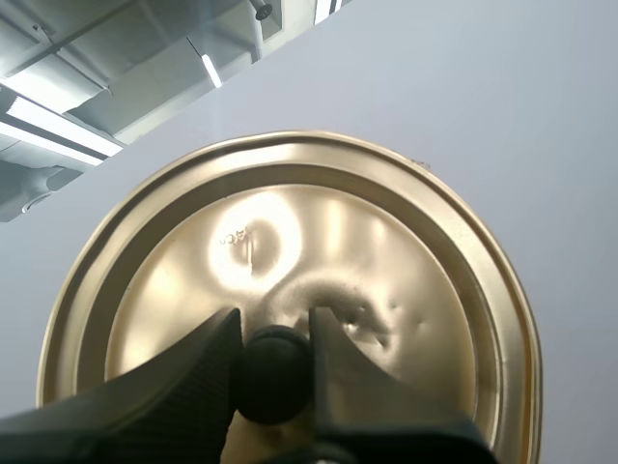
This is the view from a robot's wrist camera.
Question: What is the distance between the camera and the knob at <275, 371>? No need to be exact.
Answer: 0.11 m

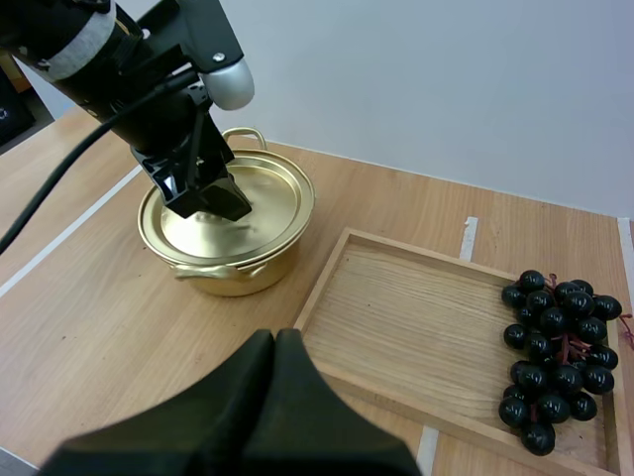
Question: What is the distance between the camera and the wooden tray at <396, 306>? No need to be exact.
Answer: 0.36 m

